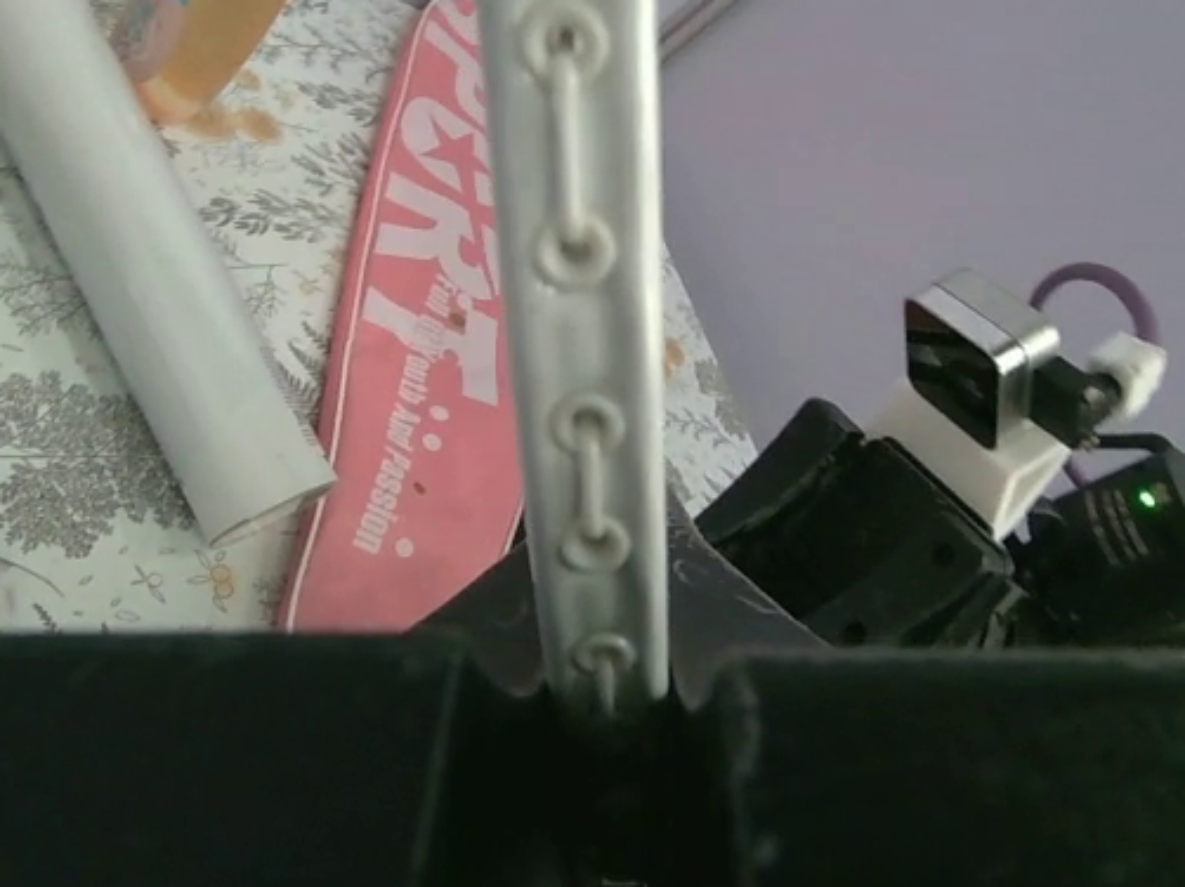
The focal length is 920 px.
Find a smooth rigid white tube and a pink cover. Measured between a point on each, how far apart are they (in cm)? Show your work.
Smooth rigid white tube: at (159, 286), depth ≈ 43.0 cm
Pink cover: at (421, 510), depth ≈ 51.7 cm
Gap in the image plane ≈ 15.8 cm
Depth gap = 51.7 - 43.0 = 8.7 cm
Distance = √(gap in the image plane² + depth gap²) = √(15.8² + 8.7²) = 18.0 cm
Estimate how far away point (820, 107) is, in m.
0.937
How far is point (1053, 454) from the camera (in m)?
0.272
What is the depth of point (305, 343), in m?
0.550
